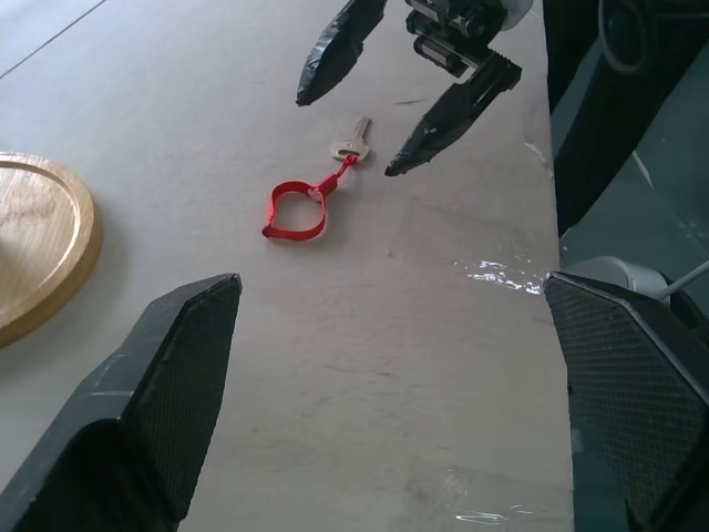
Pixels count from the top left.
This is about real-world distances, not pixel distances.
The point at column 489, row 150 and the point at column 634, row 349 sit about 26.5 cm from each other.
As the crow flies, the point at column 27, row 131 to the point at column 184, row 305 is 28.7 cm.
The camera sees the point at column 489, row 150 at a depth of 31.0 cm.
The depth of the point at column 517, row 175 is 29.7 cm.
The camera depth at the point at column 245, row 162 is 27.9 cm.
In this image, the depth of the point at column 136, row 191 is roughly 25.7 cm.
